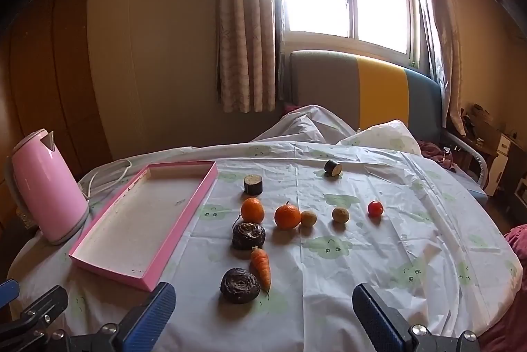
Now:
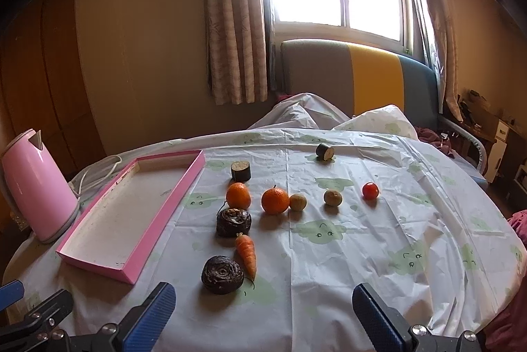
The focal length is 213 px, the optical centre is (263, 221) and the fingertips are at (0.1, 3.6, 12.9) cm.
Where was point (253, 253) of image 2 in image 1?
[268, 266]
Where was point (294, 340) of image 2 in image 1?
[305, 346]
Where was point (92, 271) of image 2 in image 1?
[107, 277]
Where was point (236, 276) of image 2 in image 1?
[253, 288]
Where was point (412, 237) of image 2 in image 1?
[412, 253]
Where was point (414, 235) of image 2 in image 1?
[414, 252]
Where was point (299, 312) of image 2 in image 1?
[310, 322]
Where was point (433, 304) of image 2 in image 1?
[429, 316]
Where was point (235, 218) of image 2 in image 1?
[251, 232]
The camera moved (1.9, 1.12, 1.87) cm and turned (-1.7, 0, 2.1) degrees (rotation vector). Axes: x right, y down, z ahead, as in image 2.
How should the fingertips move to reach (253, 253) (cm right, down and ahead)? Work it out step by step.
Match in image 1: (268, 266)
Lens distortion: small
With the camera's turn undone = (268, 266) rotated by (1.7, 0, -2.1) degrees = (269, 259)
Disparity in x = 269 − 253 = 16 px
Pixels from centre = 269 − 263 = 6 px
Depth = (focal length × move right − pixels from centre × move ahead) / disparity = (213 × 1.9 − 6 × 1.87) / 16 = (404.7 − 11.22) / 16 = 393.48 / 16 = 24.6 cm
Right of the camera = (x − centre x) × depth / focal length = (253 − 263) × 24.6 / 213 = -1.2 cm
Down from the camera = (y − centre y) × depth / focal length = (253 − 221) × 24.6 / 213 = 3.7 cm
Offset = (right, down, depth) − fingertips = (-1.2, 3.7, 24.6) − (0.1, 3.6, 12.9) = (-1.3, 0.1, 11.7) cm
Would the fingertips close on that exact spot? no
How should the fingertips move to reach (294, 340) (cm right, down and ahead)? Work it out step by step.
Match in image 1: (305, 346)
Lens distortion: too large to triangulate
Depth ≈ 17.4 cm
Right of the camera ≈ 2.9 cm
Down from the camera ≈ 11.0 cm
Offset = (right, down, depth) − fingertips = (2.9, 11.0, 17.4) − (0.1, 3.6, 12.9) = (2.8, 7.4, 4.5) cm
Would the fingertips close on that exact spot? no
